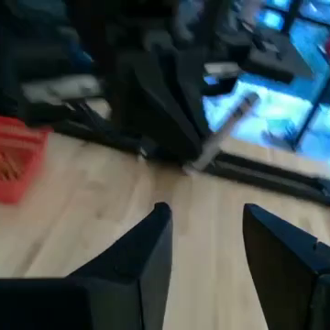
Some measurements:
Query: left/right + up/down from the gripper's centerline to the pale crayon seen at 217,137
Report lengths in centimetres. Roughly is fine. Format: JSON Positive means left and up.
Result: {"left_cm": -1, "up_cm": 1}
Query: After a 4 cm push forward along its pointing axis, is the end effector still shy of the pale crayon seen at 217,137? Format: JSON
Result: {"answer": true}
